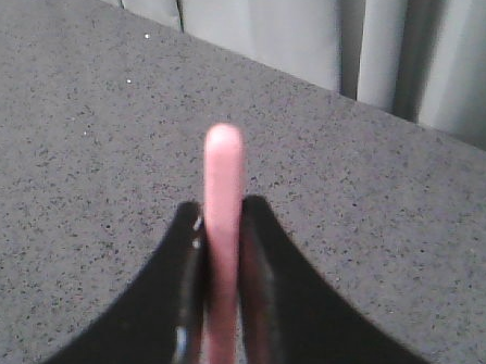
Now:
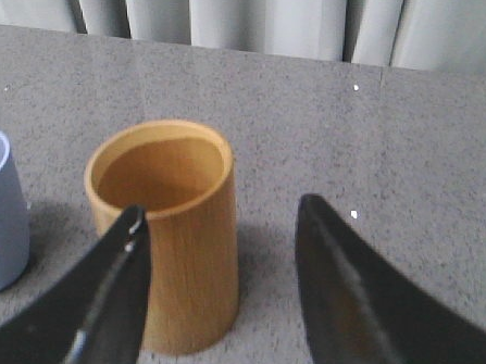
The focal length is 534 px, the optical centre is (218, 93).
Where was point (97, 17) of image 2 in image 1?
[380, 84]
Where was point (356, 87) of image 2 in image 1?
out of view
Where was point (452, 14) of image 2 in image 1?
out of view
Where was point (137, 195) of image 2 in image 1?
out of view
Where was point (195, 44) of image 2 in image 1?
out of view
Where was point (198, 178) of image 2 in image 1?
out of view
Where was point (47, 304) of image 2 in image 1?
on the gripper
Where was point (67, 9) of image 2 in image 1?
[339, 61]
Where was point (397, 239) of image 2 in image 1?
out of view
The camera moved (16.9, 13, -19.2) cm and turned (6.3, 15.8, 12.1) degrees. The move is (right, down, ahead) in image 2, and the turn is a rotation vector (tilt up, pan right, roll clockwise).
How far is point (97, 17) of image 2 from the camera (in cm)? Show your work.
Match in image 1: (380, 84)
Lens distortion: small
With the camera's turn undone = (380, 84) rotated by (-6.3, -15.8, -12.1) degrees = (230, 125)
Shift in x = 230 - 97 = 133 px
Pixels from centre = 230 - 218 = 12 px
Depth = (focal length * move right - pixels from centre * move ahead) / shift = (534 * 16.9 - 12 * (-19.2)) / 133 = (9024.6 - (-230.4)) / 133 = 9255 / 133 = 69.6 cm
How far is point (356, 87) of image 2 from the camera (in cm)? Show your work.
Match in image 1: out of view, so can't triangulate
Estimated depth ~ 57.3 cm
